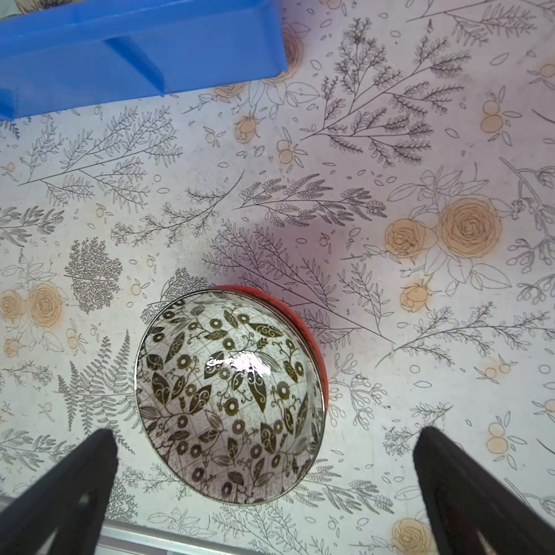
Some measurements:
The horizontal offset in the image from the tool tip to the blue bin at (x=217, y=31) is 2.5 centimetres to the left.
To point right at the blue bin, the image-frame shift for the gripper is up.
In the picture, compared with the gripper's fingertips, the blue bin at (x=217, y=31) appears higher.
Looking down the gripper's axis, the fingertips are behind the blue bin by 15.8 centimetres.
